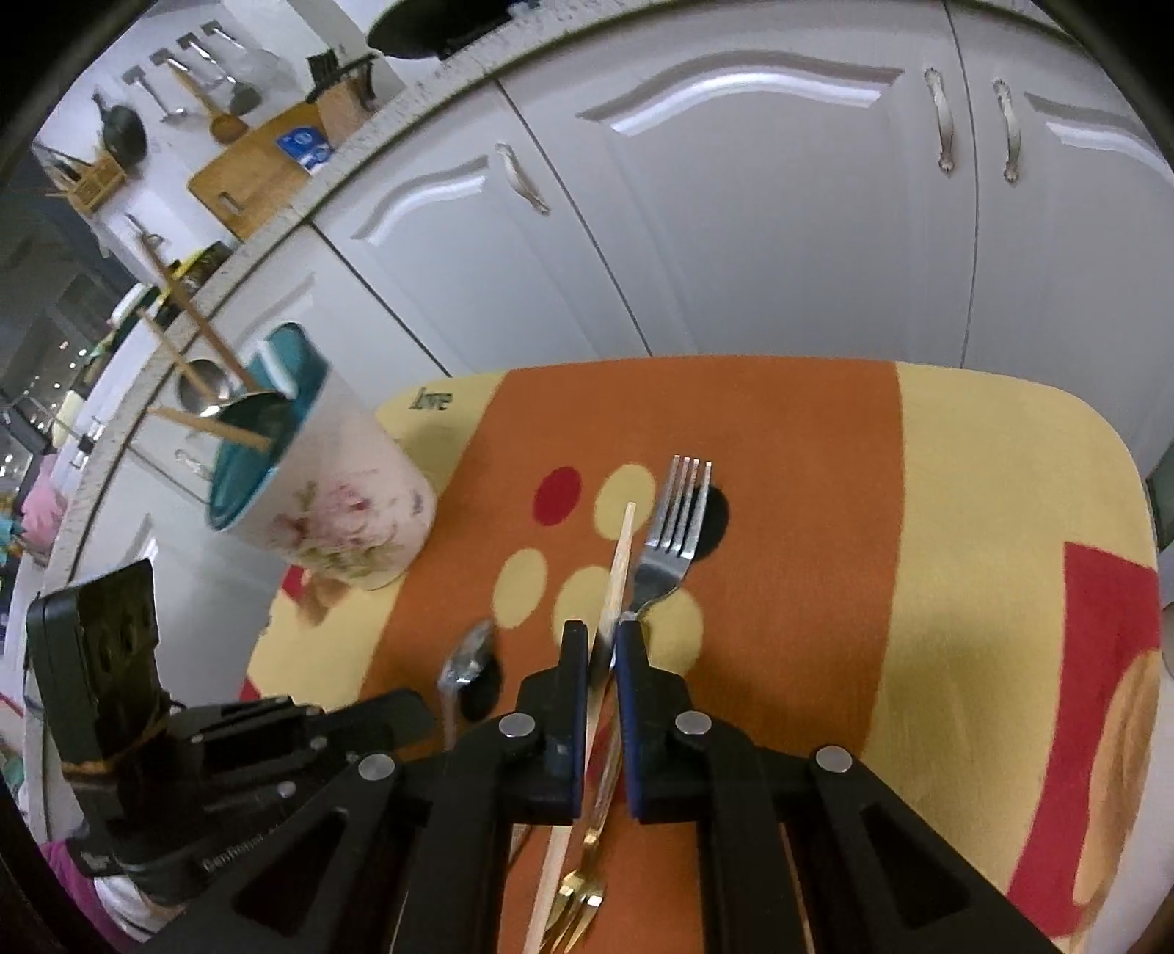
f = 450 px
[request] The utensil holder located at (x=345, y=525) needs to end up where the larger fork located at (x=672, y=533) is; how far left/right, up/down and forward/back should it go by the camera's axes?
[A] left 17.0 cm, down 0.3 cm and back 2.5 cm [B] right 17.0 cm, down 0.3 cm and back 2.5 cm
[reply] [B] right 17.0 cm, down 0.3 cm and back 2.5 cm
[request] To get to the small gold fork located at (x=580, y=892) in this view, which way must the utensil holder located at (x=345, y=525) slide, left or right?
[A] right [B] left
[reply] [A] right
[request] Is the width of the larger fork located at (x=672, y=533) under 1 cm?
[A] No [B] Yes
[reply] [A] No
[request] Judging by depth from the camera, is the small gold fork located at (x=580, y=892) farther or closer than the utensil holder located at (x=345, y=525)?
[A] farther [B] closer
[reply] [B] closer
